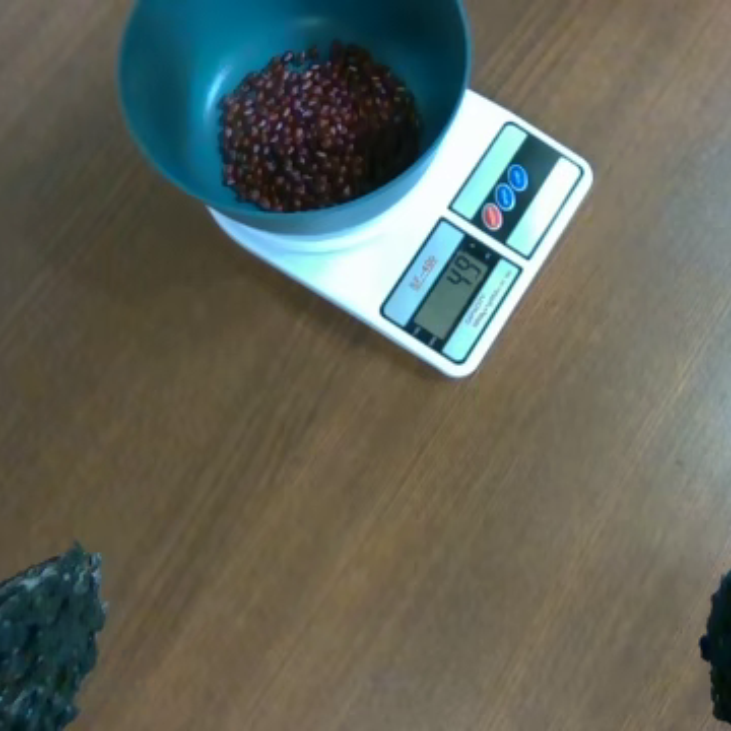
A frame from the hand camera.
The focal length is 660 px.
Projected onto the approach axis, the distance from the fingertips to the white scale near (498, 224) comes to 0.308 m.
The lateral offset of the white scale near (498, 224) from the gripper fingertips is 0.047 m right.
